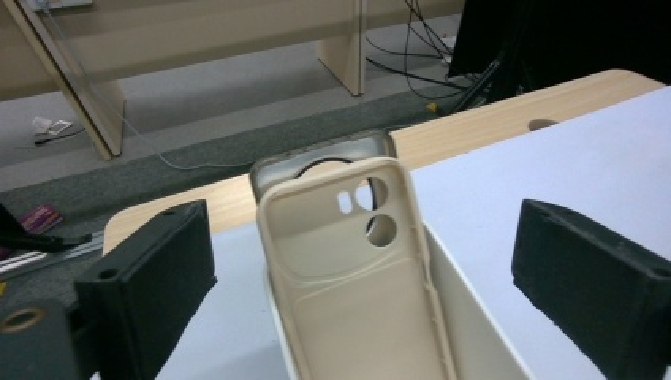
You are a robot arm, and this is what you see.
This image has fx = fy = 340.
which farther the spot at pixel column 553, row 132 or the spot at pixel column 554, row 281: The spot at pixel column 553, row 132
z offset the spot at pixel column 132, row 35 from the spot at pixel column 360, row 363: 43.1 inches
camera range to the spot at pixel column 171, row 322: 2.9 inches
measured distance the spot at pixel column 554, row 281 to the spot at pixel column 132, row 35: 61.9 inches
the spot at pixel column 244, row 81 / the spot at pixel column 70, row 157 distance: 37.5 inches
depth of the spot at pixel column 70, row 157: 61.2 inches
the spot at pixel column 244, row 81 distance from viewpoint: 79.3 inches
